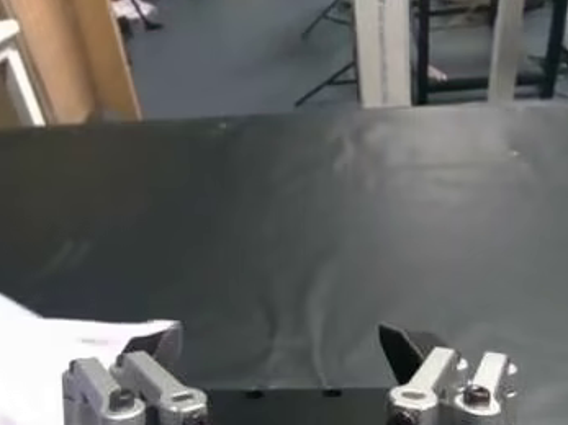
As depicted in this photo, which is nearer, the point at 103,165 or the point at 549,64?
the point at 103,165

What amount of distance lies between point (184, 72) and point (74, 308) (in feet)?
9.246

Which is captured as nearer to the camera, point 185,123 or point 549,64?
point 185,123

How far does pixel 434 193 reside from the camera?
440 millimetres

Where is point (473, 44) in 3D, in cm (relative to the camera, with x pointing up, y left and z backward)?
(84.0, -94.7, -275.0)

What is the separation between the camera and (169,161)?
1.772 ft

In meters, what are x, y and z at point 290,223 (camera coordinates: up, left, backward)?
(-0.008, -0.005, -0.431)

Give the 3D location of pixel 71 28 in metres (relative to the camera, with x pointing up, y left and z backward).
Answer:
(0.775, 0.898, -2.229)

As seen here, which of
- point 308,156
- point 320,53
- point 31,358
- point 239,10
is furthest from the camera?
point 239,10

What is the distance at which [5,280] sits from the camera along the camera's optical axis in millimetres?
413

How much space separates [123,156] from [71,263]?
169mm

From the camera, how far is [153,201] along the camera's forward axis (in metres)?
0.480

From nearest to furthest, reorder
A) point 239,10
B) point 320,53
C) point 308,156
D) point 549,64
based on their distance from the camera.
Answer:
point 308,156, point 549,64, point 320,53, point 239,10

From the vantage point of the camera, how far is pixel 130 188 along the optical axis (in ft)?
1.653

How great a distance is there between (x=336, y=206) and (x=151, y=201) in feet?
0.543

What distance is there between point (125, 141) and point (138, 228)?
0.171 m

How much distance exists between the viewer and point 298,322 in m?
0.344

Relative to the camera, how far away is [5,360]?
31.4 cm

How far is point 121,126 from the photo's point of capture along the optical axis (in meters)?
0.619

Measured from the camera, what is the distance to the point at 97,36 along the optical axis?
214.8cm

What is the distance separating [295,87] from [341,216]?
90.29 inches

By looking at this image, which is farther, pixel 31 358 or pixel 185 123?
pixel 185 123

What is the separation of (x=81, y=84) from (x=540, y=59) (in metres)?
2.005
